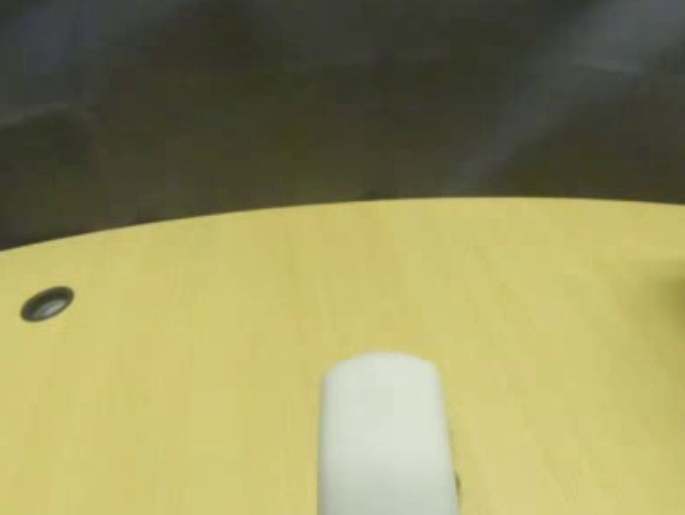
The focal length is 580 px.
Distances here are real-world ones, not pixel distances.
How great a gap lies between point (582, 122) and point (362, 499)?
1.921 feet

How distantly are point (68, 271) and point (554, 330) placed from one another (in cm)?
44.3

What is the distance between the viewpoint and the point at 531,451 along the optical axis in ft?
0.971

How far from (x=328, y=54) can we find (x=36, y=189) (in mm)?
332

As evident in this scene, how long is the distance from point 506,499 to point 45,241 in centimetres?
55.4

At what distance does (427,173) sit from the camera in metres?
0.605

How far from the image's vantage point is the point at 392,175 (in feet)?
1.974

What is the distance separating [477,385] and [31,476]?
29.5 cm

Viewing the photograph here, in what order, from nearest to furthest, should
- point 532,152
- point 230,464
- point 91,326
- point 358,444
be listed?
point 358,444 → point 230,464 → point 91,326 → point 532,152

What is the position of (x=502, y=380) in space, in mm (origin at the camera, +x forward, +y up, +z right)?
(352, -88, 105)

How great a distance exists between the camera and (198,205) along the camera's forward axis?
59.3 cm

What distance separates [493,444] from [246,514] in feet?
0.487

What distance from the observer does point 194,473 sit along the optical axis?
0.962ft

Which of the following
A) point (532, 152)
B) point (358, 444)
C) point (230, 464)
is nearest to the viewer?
point (358, 444)

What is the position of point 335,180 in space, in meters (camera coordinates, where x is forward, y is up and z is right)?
(0.598, 0.093, -0.008)

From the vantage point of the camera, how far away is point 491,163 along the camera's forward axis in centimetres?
60.4

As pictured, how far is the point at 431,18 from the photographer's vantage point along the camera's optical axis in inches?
20.41

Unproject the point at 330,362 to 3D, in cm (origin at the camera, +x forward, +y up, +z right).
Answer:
(37.4, -7.9, -0.9)

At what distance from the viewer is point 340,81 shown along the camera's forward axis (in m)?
0.544

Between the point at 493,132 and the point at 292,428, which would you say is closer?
the point at 292,428

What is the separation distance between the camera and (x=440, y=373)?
360 millimetres

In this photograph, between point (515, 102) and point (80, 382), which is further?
point (515, 102)

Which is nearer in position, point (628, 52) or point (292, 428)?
point (292, 428)
